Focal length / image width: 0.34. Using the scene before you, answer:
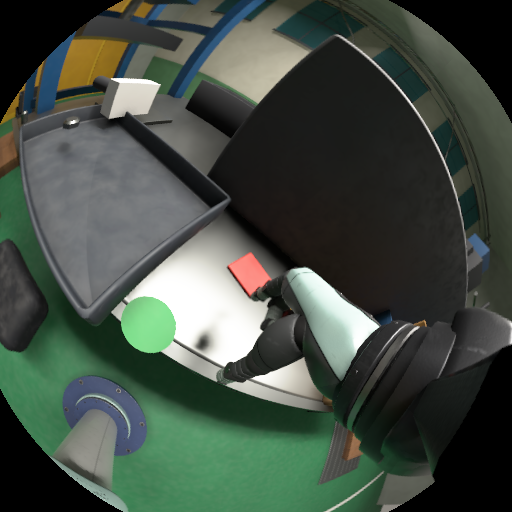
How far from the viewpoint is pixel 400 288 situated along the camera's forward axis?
370 millimetres

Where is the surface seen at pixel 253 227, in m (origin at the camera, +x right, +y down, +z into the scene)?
(-0.006, -0.067, 0.406)

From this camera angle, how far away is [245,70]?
1968mm

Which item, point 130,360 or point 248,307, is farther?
point 130,360

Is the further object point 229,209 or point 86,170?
point 229,209

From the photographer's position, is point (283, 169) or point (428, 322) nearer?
point (283, 169)

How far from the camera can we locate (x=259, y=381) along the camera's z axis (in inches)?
8.56

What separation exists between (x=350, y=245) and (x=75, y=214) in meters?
0.517

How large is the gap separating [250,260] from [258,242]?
0.072m

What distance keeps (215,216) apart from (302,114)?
246 mm

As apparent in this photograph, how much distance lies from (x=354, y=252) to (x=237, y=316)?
29.3cm

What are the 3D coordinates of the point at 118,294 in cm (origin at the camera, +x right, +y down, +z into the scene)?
(-14.3, 4.0, 13.8)

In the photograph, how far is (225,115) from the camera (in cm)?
59.3

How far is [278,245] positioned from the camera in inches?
16.23

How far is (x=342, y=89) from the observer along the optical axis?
167mm

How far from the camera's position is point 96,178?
19.1 cm

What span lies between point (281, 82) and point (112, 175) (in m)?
0.342

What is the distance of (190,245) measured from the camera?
27.2 cm

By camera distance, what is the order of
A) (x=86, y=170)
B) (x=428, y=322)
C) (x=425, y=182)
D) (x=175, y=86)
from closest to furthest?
(x=86, y=170), (x=425, y=182), (x=428, y=322), (x=175, y=86)

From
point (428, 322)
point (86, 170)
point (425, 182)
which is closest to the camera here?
point (86, 170)

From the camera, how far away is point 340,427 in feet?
3.548

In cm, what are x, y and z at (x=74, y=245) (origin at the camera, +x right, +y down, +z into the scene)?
(-23.6, -1.4, 13.7)

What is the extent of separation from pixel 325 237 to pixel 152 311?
1.146 feet
